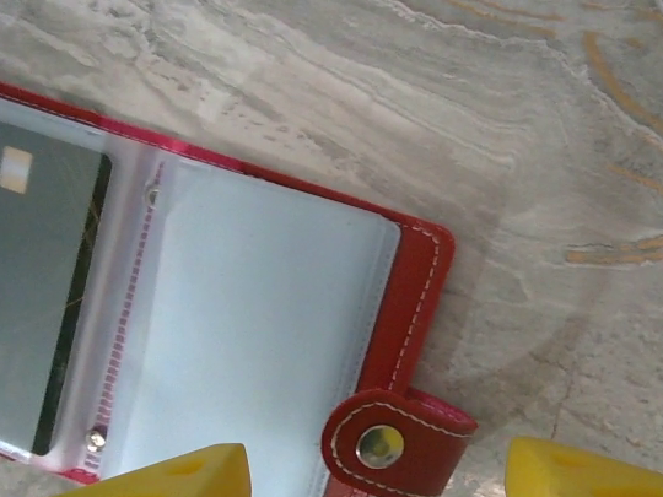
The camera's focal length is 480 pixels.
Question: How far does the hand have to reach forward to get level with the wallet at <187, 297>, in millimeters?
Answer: 48 millimeters

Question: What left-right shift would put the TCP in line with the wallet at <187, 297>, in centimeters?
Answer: 5.2 centimeters to the left

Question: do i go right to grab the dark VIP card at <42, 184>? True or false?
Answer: false

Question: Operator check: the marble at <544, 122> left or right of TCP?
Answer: right

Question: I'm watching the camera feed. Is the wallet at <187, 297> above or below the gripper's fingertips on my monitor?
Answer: above

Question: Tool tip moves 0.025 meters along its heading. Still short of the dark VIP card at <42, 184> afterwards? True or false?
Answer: true

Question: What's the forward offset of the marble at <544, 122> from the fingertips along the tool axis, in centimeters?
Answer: 4.7 centimeters

